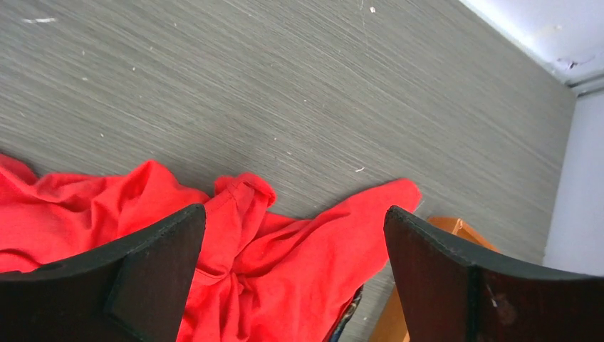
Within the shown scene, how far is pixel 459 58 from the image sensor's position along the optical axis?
437 mm

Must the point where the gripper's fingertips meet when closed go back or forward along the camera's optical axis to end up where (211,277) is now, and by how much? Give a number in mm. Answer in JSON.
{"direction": "forward", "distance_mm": 96}

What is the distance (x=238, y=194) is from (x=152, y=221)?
0.242 feet

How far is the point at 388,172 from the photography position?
37.6 cm

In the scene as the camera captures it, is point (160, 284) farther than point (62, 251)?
No

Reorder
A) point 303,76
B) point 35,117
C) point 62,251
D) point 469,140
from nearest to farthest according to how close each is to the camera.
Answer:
point 62,251, point 35,117, point 303,76, point 469,140

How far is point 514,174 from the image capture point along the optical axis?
0.449m

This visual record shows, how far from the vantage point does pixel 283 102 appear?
0.340m

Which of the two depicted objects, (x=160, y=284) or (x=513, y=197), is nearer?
(x=160, y=284)

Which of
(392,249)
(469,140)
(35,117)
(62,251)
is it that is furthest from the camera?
(469,140)

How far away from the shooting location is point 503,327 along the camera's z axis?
6.4 cm

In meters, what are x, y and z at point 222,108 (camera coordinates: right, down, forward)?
(-0.078, -0.068, 0.317)

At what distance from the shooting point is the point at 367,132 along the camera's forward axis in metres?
0.372

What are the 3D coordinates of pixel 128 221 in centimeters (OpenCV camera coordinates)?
(-13.8, 3.8, 24.8)

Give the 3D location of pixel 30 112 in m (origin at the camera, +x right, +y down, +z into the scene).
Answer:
(-0.230, -0.054, 0.262)

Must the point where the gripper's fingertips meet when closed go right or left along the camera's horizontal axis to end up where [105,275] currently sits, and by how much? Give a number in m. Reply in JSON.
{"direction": "left", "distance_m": 0.044}

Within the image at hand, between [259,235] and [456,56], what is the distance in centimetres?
37.4

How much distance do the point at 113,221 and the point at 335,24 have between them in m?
0.321

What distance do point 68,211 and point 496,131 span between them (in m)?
0.520

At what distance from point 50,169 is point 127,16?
16.0cm

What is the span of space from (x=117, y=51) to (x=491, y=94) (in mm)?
484

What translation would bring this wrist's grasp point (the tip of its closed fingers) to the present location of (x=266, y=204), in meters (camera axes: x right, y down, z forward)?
(-0.028, 0.011, 0.152)

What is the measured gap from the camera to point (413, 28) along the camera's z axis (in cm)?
41.5

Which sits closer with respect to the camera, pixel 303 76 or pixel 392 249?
pixel 392 249

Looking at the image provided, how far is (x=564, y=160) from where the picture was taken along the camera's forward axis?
1.614 ft

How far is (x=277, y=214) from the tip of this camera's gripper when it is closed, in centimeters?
17.6

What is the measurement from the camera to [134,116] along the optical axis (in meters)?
0.289
